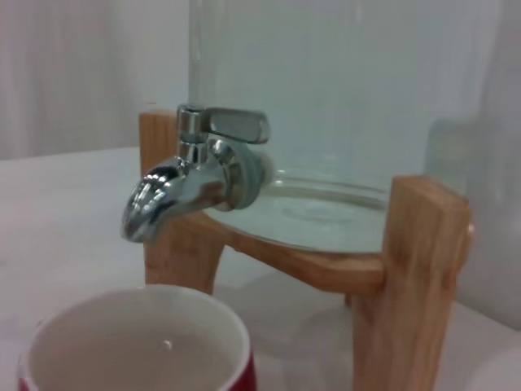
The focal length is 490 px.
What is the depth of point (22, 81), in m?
1.104
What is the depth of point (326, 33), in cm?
21.7
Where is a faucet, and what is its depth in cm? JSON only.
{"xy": [199, 174], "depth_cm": 20.8}
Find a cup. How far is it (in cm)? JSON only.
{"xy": [134, 351], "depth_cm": 21.4}
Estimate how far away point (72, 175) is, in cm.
60.5
